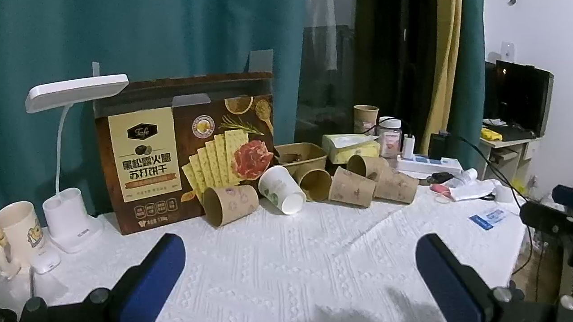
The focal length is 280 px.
(1) Quick check: the brown paper cup at pixel (x=226, y=205) wider than 130 millimetres? (Y/N)
Solution: N
(2) how far is the brown paper cup at pixel (x=226, y=205) from the white desk lamp at pixel (x=72, y=227) in real life
I need it in mm. Just the number.
Solution: 307
(3) Could you estimate how far the brown paper cup at pixel (x=226, y=205) is from the camera? I need it in mm. Just the number.
Solution: 456
